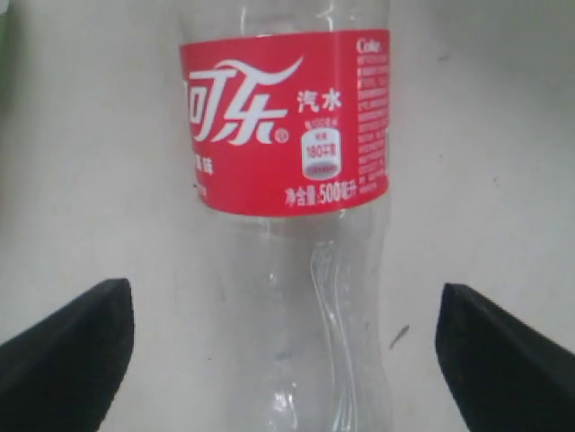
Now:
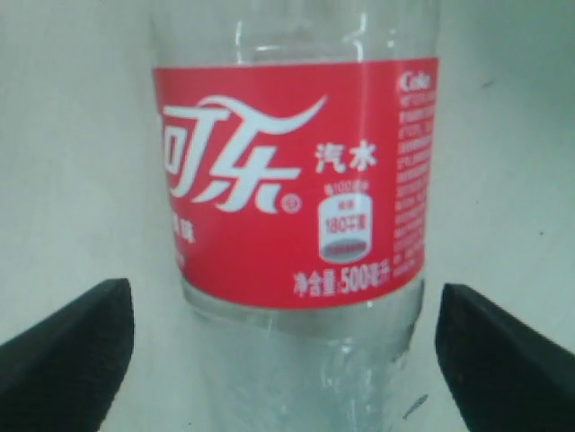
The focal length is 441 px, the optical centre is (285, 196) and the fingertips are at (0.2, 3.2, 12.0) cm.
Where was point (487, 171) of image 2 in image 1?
[446, 131]
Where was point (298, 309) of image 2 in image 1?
[289, 216]
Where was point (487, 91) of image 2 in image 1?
[443, 64]
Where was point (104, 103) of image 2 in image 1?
[139, 79]
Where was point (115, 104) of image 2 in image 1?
[147, 80]
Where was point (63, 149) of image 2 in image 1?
[105, 120]
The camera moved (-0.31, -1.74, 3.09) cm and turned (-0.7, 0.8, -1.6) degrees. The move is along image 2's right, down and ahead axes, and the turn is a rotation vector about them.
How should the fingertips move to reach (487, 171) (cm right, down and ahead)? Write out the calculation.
Same point in image 1: (446, 131)
Lens distortion: small
Without the rotation = (446, 131) rotated by (0.7, -0.8, 1.6) degrees = (441, 130)
Disparity in x = 441 - 487 = -46 px
Pixels from centre = 441 - 285 = 156 px
Depth = (focal length · move right - pixels from centre · move ahead) / disparity = (441 · (-0.31) - 156 · 3.09) / (-46) = (-136.71 - 482.04) / (-46) = -618.75 / (-46) = 13.5 cm
Right of the camera = (x - centre x) · depth / focal length = (487 - 285) · 13.5 / 441 = 6.2 cm
Down from the camera = (y - centre y) · depth / focal length = (171 - 196) · 13.5 / 441 = -0.8 cm
Offset = (right, down, depth) - fingertips = (6.2, -0.8, 13.5) - (0.2, 3.2, 12.0) = (6.0, -4.0, 1.5) cm
If I closed now, would that point be between the fingertips? no
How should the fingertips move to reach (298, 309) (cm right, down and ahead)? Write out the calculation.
Same point in image 1: (289, 216)
Lens distortion: small
Without the rotation = (289, 216) rotated by (0.7, -0.8, 1.6) degrees = (282, 211)
Disparity in y = 211 - 309 = -98 px
Pixels from centre = 211 - 196 = 15 px
Depth = (focal length · move down - pixels from centre · move ahead) / disparity = (441 · (-1.74) - 15 · 3.09) / (-98) = (-767.34 - 46.35) / (-98) = -813.69 / (-98) = 8.3 cm
Right of the camera = (x - centre x) · depth / focal length = (298 - 285) · 8.3 / 441 = 0.2 cm
Down from the camera = (y - centre y) · depth / focal length = (309 - 196) · 8.3 / 441 = 2.1 cm
Offset = (right, down, depth) - fingertips = (0.2, 2.1, 8.3) - (0.2, 3.2, 12.0) = (0.0, -1.1, -3.7) cm
If I closed now, would that point be between the fingertips? no
